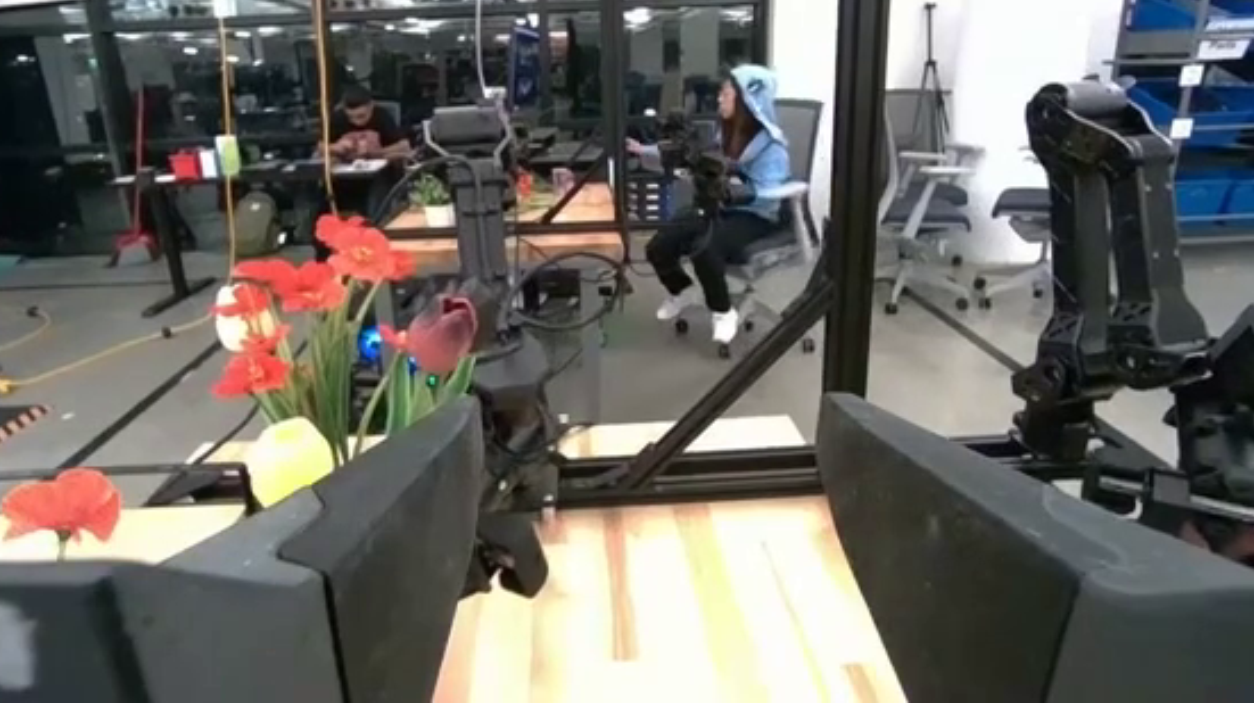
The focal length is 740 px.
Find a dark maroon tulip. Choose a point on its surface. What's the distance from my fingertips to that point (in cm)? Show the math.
Where the fingertips would meet: at (658, 429), depth ≈ 11.0 cm
Dark maroon tulip: at (444, 326), depth ≈ 41.1 cm
Forward = object depth - fingertip depth = 41.1 - 11.0 = 30.1 cm
Right of the fingertips ≈ -9.1 cm
Down from the fingertips ≈ -0.5 cm
Distance = √(forward² + right² + down²) = √(30.1² + (-9.1)² + (-0.5)²) = 31.4 cm
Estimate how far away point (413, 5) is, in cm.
442.6
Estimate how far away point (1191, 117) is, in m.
4.154
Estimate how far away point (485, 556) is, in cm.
52.7
